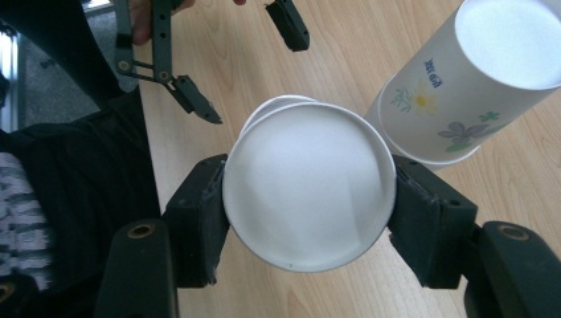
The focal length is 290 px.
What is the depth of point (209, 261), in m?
0.077
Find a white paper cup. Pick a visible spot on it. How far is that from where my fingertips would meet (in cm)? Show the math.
Where the fingertips would meet: pixel (302, 180), depth ≈ 11.2 cm
White paper cup: pixel (482, 72), depth ≈ 11.4 cm
Forward = object depth - fingertip depth = 11.4 - 11.2 = 0.2 cm
Right of the fingertips ≈ 7.2 cm
Down from the fingertips ≈ -4.3 cm
Straight-line distance = sqrt(forward^2 + right^2 + down^2) = sqrt(0.2^2 + 7.2^2 + (-4.3)^2) = 8.4 cm
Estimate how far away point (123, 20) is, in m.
0.170
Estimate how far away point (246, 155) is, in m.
0.088
